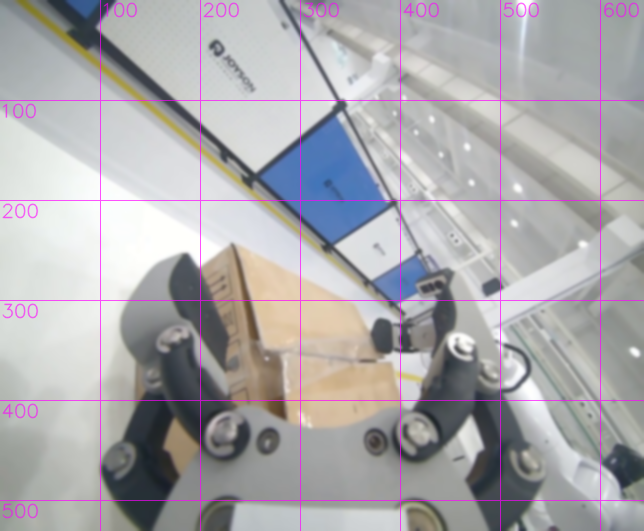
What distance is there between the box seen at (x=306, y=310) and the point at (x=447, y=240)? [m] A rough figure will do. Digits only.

7.2

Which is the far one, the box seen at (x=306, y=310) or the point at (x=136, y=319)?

box seen at (x=306, y=310)

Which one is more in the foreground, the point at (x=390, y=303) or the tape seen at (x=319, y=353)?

tape seen at (x=319, y=353)

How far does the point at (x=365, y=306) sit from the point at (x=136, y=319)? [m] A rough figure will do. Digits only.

3.8

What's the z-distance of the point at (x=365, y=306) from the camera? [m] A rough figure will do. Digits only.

3.7

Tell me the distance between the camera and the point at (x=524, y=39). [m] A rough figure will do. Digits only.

3.8

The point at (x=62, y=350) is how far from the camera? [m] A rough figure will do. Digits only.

0.2

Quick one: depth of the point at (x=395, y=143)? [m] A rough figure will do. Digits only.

7.2

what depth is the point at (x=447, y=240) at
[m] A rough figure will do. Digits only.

6.6

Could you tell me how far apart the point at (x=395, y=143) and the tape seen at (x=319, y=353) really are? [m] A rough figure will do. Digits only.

8.1

